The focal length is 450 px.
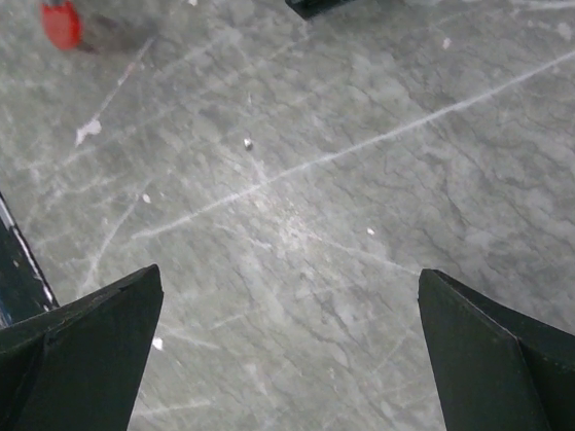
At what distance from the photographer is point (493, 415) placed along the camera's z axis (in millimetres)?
88

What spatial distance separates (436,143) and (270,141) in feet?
0.337

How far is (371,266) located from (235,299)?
98mm

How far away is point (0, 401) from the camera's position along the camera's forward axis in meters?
0.074

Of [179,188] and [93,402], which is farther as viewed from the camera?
[179,188]

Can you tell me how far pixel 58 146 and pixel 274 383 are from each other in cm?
26.4

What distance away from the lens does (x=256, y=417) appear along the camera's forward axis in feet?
0.947

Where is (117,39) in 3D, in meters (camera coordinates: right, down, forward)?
(-0.129, -0.134, 0.347)

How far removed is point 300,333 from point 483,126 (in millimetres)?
158

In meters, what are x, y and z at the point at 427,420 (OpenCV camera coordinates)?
(0.076, 0.112, 0.237)

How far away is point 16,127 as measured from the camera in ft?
1.339

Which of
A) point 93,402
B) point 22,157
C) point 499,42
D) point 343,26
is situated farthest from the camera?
point 22,157

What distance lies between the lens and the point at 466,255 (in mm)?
228

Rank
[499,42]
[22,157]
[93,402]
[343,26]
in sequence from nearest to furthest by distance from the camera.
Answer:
[93,402], [499,42], [343,26], [22,157]

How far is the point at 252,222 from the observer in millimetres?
290

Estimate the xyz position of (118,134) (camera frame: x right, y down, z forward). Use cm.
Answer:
(-12.8, -6.2, 34.7)

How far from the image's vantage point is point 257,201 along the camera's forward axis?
0.288 metres

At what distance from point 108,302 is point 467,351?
8.8 centimetres

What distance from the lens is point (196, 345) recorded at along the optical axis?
1.024 feet

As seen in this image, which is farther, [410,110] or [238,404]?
[238,404]

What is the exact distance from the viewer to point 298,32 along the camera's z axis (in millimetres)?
274

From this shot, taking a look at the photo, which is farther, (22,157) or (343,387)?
(22,157)

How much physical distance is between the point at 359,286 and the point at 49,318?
182 millimetres
